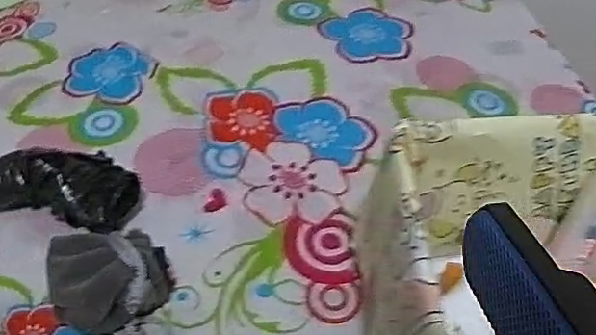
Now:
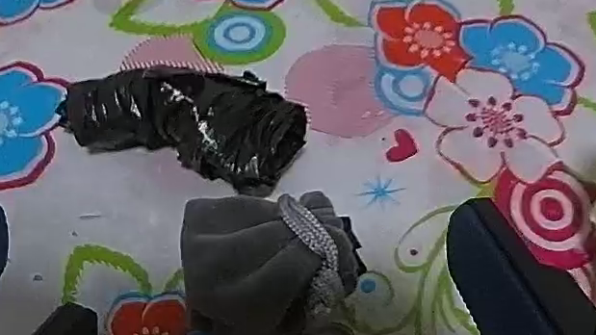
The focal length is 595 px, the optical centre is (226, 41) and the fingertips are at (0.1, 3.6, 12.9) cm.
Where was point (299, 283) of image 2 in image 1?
[119, 286]
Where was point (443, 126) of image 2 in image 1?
[250, 185]
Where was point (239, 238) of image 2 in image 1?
[79, 258]
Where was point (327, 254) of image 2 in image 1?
[138, 267]
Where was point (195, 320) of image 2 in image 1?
[58, 317]
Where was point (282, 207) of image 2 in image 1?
[110, 238]
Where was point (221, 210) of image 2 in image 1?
[72, 241]
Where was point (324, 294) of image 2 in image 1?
[136, 293]
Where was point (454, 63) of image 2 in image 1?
[266, 137]
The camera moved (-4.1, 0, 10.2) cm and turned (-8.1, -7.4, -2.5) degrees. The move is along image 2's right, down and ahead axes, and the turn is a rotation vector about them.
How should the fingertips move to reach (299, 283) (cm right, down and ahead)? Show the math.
In image 1: (119, 286)
Lens distortion: too large to triangulate
Depth by eye ≈ 16.8 cm
Right of the camera ≈ 2.2 cm
Down from the camera ≈ 7.3 cm
From the fingertips = (right, down, depth) − fingertips = (2.2, 7.3, 16.8) − (0.1, 3.6, 12.9) = (2.1, 3.7, 3.9) cm
Between the fingers? no
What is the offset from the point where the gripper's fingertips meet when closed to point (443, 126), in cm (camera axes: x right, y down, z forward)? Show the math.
In image 1: (250, 185)
Lens distortion: too large to triangulate
Depth by eye ≈ 25.6 cm
Right of the camera ≈ 9.9 cm
Down from the camera ≈ 3.9 cm
From the fingertips = (right, down, depth) − fingertips = (9.9, 3.9, 25.6) − (0.1, 3.6, 12.9) = (9.8, 0.3, 12.7) cm
Between the fingers? no
